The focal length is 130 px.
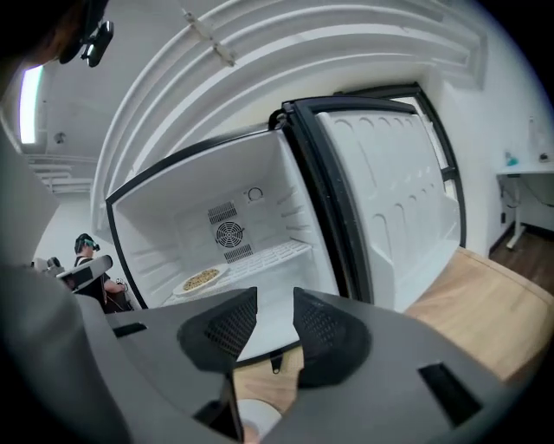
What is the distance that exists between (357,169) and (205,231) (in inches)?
16.93

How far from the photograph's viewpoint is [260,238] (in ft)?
1.373

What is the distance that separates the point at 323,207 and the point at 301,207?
46 millimetres

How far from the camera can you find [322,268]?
0.259 m

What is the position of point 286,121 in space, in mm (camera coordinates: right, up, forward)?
(16, 183, 197)

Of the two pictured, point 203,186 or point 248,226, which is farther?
point 248,226

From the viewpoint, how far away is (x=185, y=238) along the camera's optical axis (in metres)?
0.376

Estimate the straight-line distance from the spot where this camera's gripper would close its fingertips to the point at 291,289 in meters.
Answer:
0.356

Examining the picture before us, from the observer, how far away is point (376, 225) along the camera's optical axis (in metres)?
0.198

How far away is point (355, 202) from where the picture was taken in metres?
0.177

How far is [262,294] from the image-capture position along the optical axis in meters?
0.421

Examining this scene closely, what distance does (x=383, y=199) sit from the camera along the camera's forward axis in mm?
195

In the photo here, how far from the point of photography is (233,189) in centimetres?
39.8

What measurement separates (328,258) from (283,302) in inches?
9.05

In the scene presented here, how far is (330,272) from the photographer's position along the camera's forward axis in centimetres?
23.8

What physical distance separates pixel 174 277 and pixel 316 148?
434mm

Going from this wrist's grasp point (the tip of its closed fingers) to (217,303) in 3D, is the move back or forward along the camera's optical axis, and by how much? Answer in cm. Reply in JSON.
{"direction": "back", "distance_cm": 3.5}

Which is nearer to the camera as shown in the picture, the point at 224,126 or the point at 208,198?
the point at 208,198

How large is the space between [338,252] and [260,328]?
283 mm

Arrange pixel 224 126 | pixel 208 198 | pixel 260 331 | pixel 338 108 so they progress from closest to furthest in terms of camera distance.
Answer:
pixel 338 108, pixel 260 331, pixel 208 198, pixel 224 126

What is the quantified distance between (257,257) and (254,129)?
292 mm

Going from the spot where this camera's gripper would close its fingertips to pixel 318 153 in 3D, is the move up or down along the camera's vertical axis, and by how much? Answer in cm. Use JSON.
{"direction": "up", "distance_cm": 15.7}

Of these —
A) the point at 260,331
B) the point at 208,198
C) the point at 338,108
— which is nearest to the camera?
the point at 338,108

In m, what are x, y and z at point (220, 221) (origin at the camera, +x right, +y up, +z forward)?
(-0.180, 0.009, 0.396)

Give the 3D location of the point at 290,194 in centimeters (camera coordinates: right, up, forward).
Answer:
(2.9, 6.3, 27.1)

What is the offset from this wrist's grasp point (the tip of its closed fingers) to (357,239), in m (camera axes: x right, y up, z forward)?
(0.132, 0.030, 0.075)

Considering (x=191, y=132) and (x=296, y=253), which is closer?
(x=296, y=253)
